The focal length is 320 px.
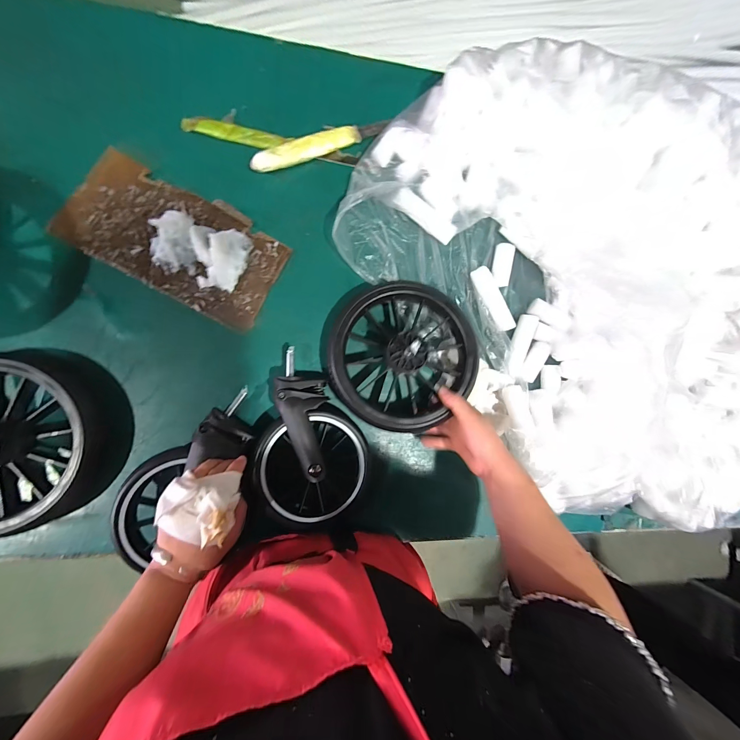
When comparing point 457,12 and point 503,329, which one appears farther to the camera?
point 457,12

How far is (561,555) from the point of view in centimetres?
34.7

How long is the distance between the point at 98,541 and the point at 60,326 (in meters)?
0.309

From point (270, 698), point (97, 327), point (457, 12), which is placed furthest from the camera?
point (457, 12)

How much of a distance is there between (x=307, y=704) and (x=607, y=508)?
21.03 inches

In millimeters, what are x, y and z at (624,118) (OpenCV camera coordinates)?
(391, -386, 488)

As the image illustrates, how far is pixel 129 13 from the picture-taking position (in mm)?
480

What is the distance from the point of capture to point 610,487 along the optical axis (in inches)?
18.91

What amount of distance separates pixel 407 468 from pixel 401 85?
2.200 ft

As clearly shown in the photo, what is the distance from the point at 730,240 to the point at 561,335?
338 mm

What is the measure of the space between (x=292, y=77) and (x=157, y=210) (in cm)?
35.3

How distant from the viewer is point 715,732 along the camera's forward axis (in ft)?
1.988

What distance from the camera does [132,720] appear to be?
0.195 m

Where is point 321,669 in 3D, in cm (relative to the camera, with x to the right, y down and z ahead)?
(-3.1, 18.8, 20.0)

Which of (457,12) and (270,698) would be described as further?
(457,12)

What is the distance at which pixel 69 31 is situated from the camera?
0.464 m

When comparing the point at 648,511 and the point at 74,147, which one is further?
the point at 648,511

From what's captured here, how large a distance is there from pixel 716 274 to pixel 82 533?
109.1 centimetres

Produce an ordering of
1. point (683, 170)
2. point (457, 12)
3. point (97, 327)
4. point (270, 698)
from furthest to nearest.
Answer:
point (457, 12) > point (683, 170) > point (97, 327) > point (270, 698)

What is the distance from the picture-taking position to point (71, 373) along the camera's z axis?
1.393 ft

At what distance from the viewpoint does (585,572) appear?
1.115 ft

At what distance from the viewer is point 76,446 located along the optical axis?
405 millimetres

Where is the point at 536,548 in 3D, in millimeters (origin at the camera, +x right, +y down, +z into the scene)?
(188, 203, 360)
